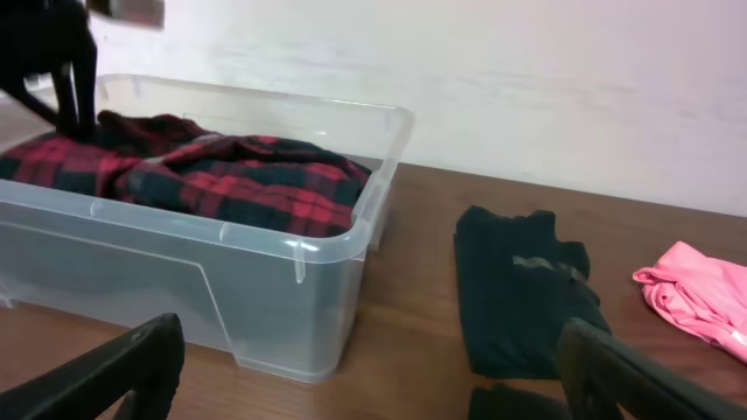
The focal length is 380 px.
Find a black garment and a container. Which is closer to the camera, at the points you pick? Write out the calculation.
Black garment: pixel (526, 291), depth ≈ 32.0 cm
Container: pixel (210, 280), depth ≈ 22.7 cm
Compare the depths: 22.7 < 32.0
Closer to the camera: container
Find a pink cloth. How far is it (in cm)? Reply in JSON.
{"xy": [700, 296], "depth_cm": 33.1}
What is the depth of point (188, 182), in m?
0.275
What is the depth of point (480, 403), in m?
0.262
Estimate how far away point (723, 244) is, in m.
0.472
